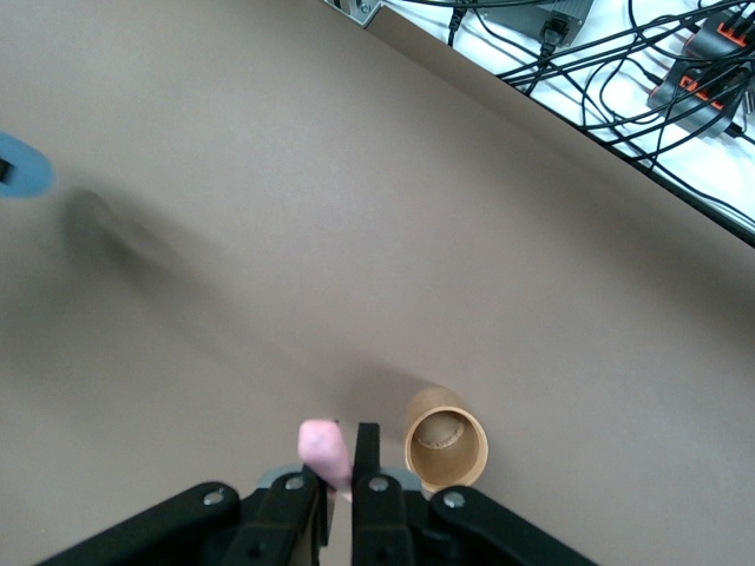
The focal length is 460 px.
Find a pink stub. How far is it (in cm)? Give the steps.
Location: (323, 454)
Edges: (325, 419), (325, 480)
Size in pixels = 480 - 419 = 61 px
True size ≈ 1.6 cm
Depth = focal length * true size / size in pixels = 460 * 1.6 / 61 = 12.1 cm
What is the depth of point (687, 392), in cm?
54.3
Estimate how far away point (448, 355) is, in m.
0.563
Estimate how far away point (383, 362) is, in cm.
56.7
